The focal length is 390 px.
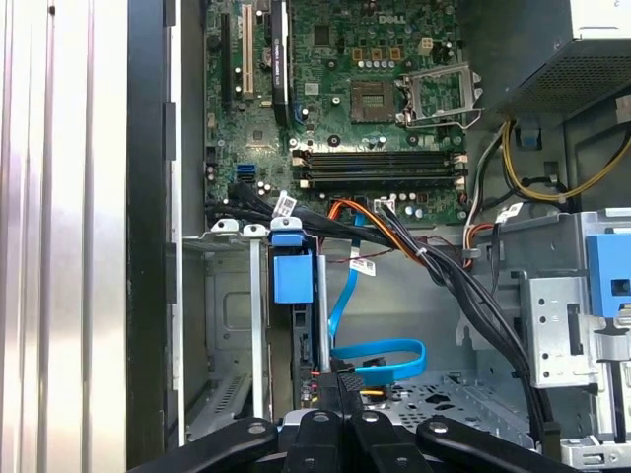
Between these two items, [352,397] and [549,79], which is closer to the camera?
[352,397]

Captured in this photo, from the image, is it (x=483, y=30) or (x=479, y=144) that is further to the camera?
(x=479, y=144)

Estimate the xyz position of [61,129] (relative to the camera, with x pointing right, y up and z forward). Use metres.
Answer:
(-0.247, 0.110, 0.378)

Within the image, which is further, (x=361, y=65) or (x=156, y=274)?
(x=361, y=65)

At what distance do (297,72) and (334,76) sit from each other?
3.6 cm

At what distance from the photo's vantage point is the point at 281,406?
0.712 ft

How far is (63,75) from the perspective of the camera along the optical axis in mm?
382

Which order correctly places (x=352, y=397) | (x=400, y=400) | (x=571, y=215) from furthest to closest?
1. (x=400, y=400)
2. (x=571, y=215)
3. (x=352, y=397)

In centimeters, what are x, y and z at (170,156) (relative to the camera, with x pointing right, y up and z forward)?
(-7.7, 4.6, 20.7)

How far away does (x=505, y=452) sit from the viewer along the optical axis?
9.8 centimetres

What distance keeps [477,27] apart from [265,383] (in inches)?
14.01

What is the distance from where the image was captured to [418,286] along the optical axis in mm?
381

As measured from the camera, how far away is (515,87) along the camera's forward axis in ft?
0.979

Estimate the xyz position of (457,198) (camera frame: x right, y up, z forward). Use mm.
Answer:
(135, 41, 366)

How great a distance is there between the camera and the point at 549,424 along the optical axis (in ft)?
0.680

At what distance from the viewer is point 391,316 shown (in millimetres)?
377

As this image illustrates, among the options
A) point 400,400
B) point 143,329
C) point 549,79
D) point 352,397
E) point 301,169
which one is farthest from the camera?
point 301,169

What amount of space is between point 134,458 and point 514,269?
27.5 cm

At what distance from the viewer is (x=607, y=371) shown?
218 millimetres

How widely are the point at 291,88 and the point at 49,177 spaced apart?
25.4cm

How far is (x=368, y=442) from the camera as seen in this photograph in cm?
10.1

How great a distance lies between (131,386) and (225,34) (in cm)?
31.9

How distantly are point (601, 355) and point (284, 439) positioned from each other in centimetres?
20.2
